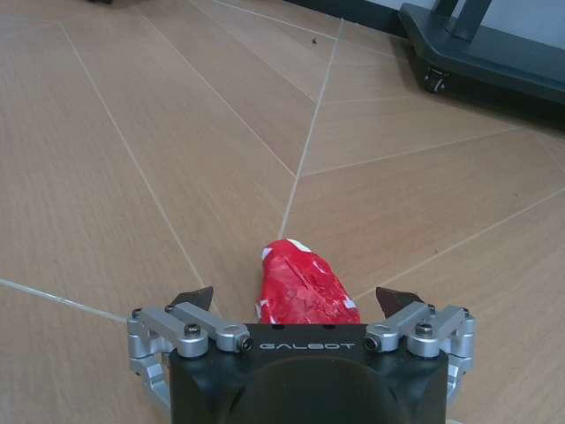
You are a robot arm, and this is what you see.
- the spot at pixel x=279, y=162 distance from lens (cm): 36.2
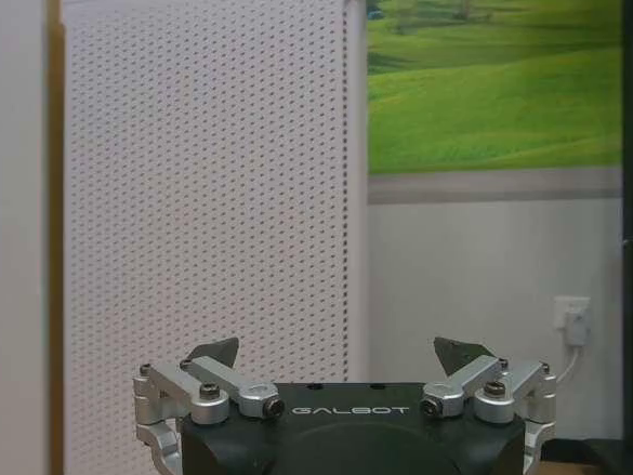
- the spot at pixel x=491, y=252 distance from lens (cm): 113.6
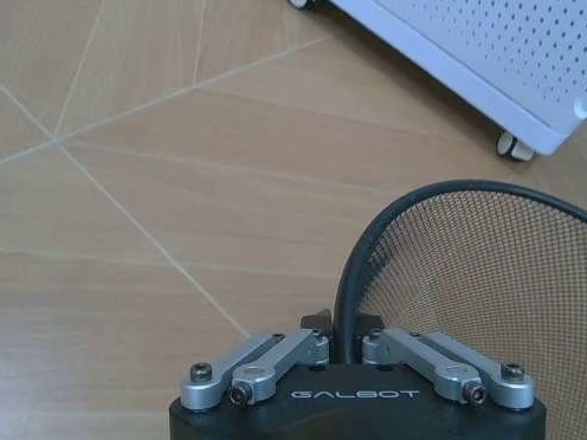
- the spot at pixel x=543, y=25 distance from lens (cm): 59.2
